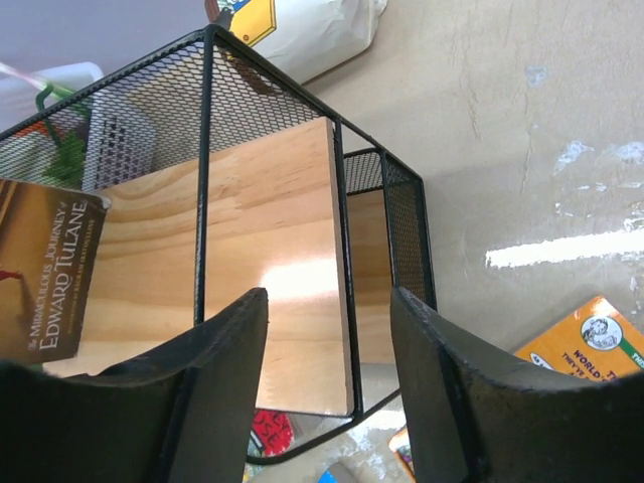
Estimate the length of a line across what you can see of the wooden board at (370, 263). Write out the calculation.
Physical size ≈ 15.0 cm
Endpoints: (365, 193), (378, 362)
Size in pixels = √((378 − 365)² + (362 − 193)²) = 169 px
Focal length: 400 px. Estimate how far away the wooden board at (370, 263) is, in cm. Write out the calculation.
Depth = focal length × physical size ÷ size in pixels = 400 × 15.0 ÷ 169 = 35.5 cm
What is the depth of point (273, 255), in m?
0.216
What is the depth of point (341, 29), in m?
0.332
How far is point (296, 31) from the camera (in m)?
0.327
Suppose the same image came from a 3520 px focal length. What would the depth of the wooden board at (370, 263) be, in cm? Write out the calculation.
Depth = focal length × physical size ÷ size in pixels = 3520 × 15.0 ÷ 169 = 312.4 cm
